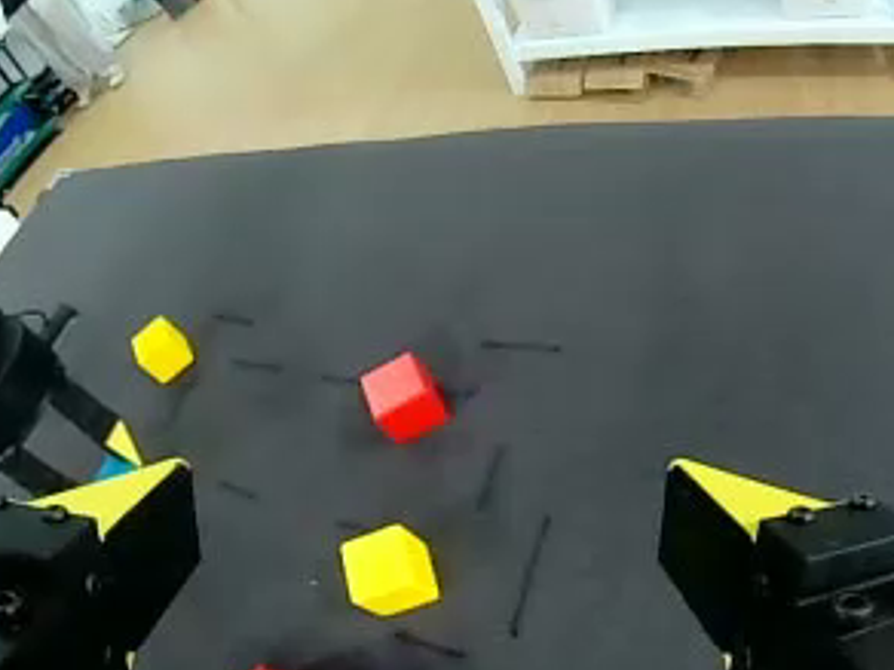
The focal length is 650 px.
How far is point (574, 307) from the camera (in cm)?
34.5
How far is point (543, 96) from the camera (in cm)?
177.0
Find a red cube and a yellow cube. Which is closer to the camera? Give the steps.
Red cube: at (402, 396), depth ≈ 31.2 cm
Yellow cube: at (387, 564), depth ≈ 25.1 cm
Depths: 25.1 < 31.2
Closer: yellow cube
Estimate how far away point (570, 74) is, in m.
1.72
